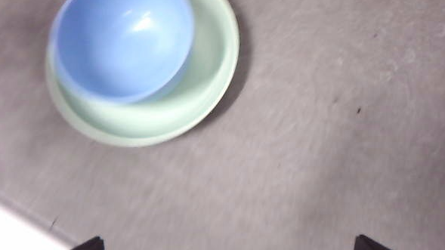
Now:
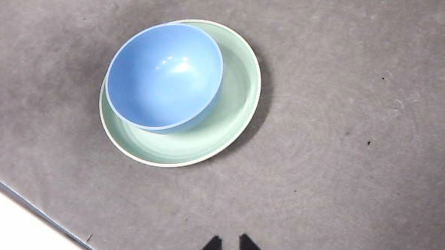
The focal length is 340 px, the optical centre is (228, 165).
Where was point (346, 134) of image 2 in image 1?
[334, 100]
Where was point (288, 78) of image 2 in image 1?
[270, 35]
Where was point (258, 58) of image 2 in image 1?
[234, 11]
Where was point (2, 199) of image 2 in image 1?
out of view
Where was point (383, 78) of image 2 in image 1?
[375, 35]
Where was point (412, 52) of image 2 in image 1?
[408, 4]
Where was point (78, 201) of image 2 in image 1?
[36, 183]
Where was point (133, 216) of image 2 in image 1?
[100, 198]
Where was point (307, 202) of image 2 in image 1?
[292, 178]
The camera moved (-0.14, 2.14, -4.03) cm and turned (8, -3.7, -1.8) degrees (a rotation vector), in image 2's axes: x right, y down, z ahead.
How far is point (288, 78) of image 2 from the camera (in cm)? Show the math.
Same point in image 1: (270, 35)
Lens distortion: small
Corrected for the turn = (270, 35) rotated by (-8, 3.7, 1.8) degrees = (294, 88)
Disparity in y = 88 − 78 = 10 px
Pixels from centre = 88 − 165 = -77 px
Depth = (focal length × move down − pixels from centre × move ahead) ÷ disparity = (340 × 2.14 − (-77) × (-4.03)) ÷ 10 = (727.6 − 310.31) ÷ 10 = 417.29 ÷ 10 = 41.7 cm
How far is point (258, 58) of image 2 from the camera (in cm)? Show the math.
Same point in image 1: (234, 11)
Lens distortion: small
Corrected for the turn = (234, 11) rotated by (-8, 3.7, 1.8) degrees = (259, 65)
Disparity in y = 65 − 58 = 7 px, too small to triangulate
Estimated depth ≈ 43.6 cm
